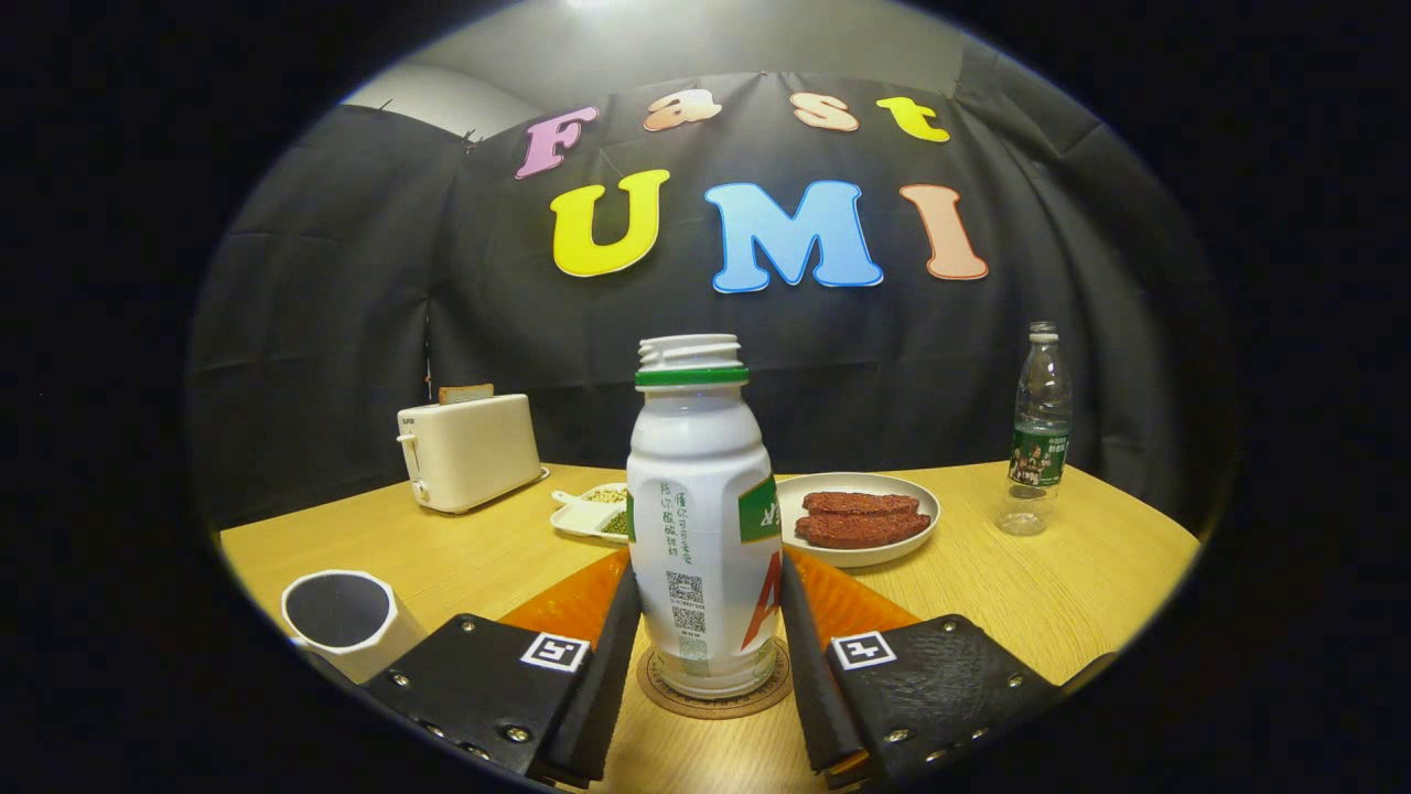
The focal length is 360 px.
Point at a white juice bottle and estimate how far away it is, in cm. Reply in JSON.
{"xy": [702, 503], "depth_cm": 9.8}
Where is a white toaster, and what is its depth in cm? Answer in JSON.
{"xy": [467, 439], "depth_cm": 42.0}
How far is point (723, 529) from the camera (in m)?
0.100
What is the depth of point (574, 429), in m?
0.728
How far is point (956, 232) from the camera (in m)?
0.532
